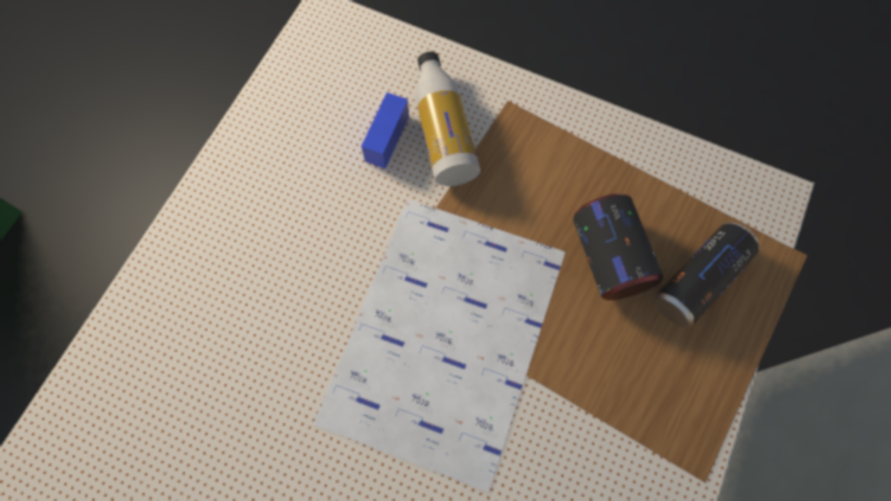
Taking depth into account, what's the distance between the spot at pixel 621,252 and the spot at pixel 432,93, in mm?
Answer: 306 mm
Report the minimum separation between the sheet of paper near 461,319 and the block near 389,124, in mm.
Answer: 52 mm
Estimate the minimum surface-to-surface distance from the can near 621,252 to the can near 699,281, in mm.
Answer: 6 mm
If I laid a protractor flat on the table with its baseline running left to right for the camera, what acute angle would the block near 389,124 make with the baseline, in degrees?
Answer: 69 deg
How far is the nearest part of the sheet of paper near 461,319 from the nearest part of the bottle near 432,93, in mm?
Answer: 30 mm
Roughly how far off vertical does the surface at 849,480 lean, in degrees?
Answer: 0 deg
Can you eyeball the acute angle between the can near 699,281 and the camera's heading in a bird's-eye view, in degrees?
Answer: 45 deg
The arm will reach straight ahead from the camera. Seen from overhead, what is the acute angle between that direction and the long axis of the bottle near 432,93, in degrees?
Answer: 13 deg
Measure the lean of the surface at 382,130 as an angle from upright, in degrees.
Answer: 90 deg
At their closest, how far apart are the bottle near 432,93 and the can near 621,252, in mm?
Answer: 128 mm
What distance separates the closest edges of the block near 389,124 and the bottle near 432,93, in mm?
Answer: 10 mm
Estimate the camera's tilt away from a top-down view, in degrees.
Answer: 20 deg
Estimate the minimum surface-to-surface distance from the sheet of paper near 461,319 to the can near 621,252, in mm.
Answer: 25 mm
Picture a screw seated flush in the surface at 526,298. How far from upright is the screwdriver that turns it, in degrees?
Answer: 0 deg
